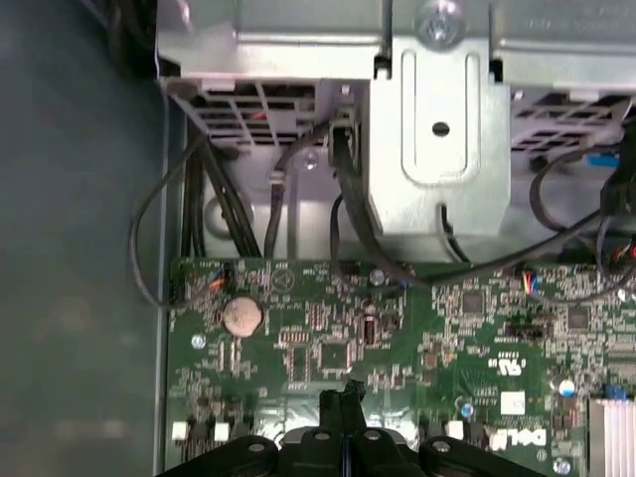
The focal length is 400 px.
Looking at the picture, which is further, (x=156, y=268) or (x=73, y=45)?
(x=156, y=268)

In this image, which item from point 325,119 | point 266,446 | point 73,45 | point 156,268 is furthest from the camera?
point 156,268

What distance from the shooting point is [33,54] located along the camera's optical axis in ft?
0.367

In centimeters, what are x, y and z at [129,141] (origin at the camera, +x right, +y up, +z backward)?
(-8.1, 4.4, -16.9)

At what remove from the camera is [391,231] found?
13.2 centimetres

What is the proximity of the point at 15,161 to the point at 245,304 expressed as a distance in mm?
122

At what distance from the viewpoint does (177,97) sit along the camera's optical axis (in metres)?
0.154

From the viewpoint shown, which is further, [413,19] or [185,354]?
[185,354]

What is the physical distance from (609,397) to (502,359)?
5.9cm

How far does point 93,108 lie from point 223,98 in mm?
47

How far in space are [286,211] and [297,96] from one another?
8.5cm

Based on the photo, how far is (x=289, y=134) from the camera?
7.91 inches

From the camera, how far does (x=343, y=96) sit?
0.490ft

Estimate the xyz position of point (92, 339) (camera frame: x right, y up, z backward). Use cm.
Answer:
(-8.3, -3.5, -14.4)

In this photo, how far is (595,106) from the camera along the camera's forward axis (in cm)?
15.6

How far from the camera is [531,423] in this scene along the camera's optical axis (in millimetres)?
211

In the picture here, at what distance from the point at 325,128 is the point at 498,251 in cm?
12.5

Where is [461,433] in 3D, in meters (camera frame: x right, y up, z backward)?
(0.073, -0.095, -0.196)

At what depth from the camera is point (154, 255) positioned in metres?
0.197

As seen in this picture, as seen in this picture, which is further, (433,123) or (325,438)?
(433,123)

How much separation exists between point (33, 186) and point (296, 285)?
129 mm

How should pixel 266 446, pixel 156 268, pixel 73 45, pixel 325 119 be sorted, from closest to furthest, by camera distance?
pixel 266 446, pixel 73 45, pixel 325 119, pixel 156 268

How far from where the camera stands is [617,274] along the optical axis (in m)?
0.210
